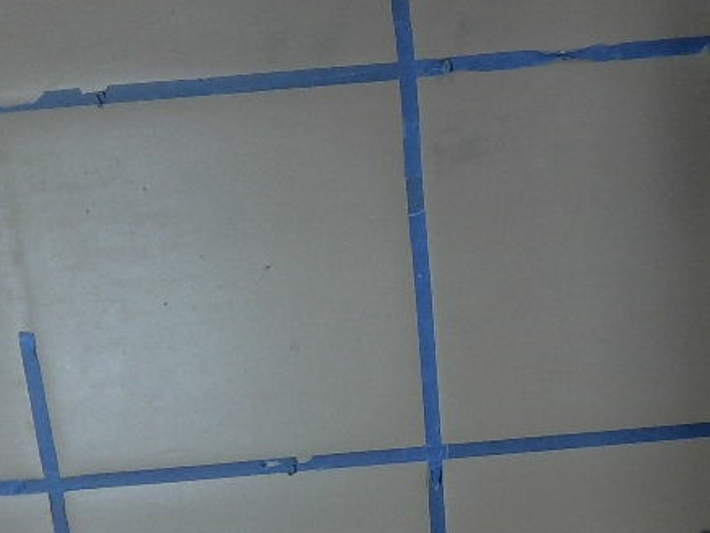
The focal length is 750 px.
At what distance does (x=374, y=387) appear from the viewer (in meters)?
0.477

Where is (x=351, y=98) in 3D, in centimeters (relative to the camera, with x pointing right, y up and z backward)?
(-0.2, 9.9, -44.5)

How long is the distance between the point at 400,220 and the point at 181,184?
0.133 m

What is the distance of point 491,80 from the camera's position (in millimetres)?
439

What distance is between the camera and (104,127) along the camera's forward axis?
17.94 inches

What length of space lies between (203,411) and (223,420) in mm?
13

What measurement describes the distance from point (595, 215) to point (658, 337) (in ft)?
0.293

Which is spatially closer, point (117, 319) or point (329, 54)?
point (329, 54)

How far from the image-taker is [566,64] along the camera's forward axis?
435 mm

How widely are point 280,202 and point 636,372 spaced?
24.8 cm

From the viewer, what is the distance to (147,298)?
1.552 feet

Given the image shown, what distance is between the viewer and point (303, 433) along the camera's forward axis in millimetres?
485

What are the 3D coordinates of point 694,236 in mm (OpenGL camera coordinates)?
(209, 19, -449)

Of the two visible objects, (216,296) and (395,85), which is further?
(216,296)

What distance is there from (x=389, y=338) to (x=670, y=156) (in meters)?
0.204

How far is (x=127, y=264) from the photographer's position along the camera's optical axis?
18.50 inches

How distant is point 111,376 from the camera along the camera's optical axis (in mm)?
484

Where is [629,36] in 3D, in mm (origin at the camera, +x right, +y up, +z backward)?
(160, 135, -430)

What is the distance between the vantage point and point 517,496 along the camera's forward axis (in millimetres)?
486

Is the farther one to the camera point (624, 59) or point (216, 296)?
point (216, 296)

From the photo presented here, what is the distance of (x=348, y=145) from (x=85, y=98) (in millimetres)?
155
